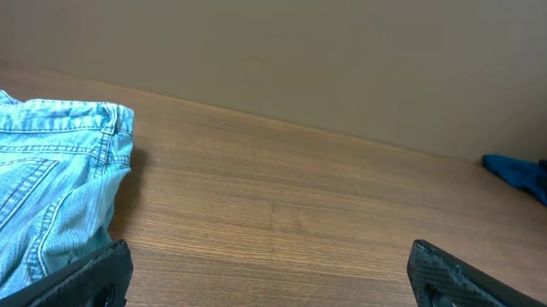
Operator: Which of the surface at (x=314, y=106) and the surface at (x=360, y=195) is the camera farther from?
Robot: The surface at (x=314, y=106).
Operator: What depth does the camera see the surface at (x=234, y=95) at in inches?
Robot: I'd say 23.6 inches.
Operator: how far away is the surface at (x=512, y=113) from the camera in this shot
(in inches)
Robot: 25.9 inches.
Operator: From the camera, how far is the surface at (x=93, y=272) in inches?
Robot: The depth is 3.0 inches.
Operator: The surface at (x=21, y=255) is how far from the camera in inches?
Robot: Roughly 7.7 inches from the viewpoint.
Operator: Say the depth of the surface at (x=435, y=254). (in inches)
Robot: About 3.2 inches from the camera.
